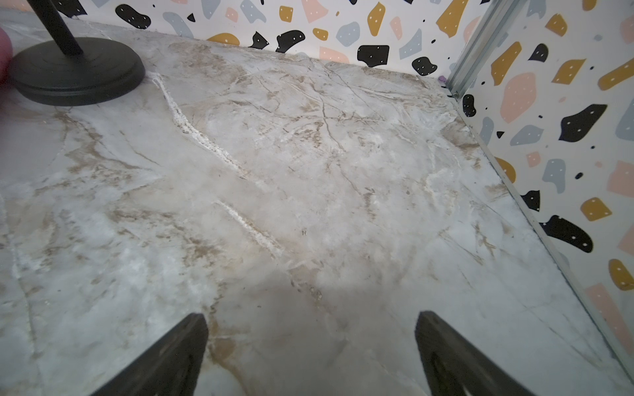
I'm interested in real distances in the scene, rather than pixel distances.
Kindly provide the distance between pixel (172, 364) and pixel (243, 329).
Roughly 0.064 meters in a straight line.
Kindly provide the distance between pixel (195, 130) and pixel (208, 351).
Roughly 0.186 meters in a straight line.
Kindly provide the distance between pixel (324, 272) and pixel (296, 248).
Roughly 0.027 meters in a straight line.
How far is pixel (169, 131) from me, looking through this camera?
0.219 meters from the camera.
Let me know the depth of pixel (324, 272).
About 0.161 meters.
Is pixel (208, 351) or is pixel (296, 248) the farther one from the camera?
The more distant is pixel (296, 248).
What's the distance from my viewpoint to pixel (195, 130)?
Looks like 0.226 meters.
